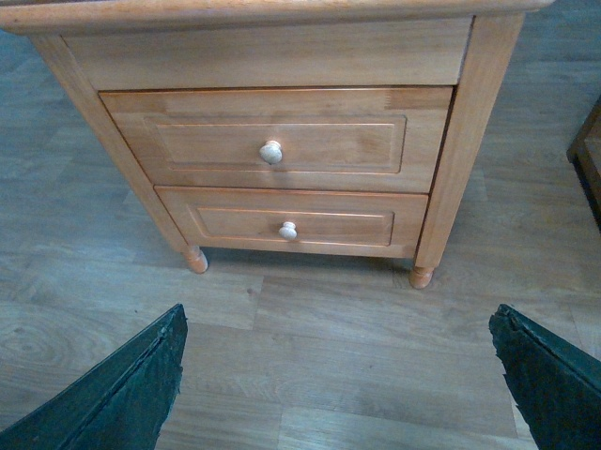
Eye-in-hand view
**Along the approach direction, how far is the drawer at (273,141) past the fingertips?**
0.338 metres.

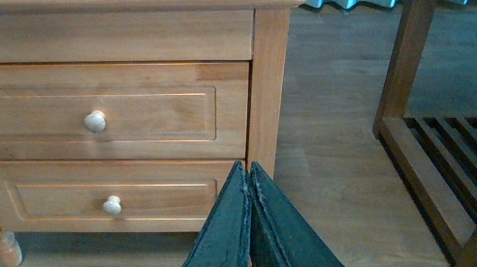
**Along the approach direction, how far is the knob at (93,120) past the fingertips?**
0.295 metres.

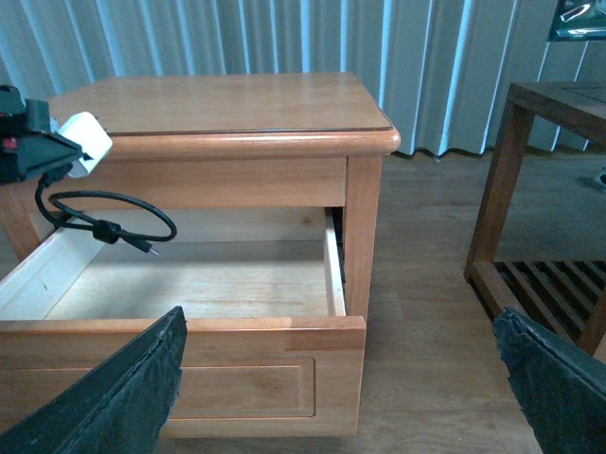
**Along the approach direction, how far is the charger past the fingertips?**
0.228 metres.

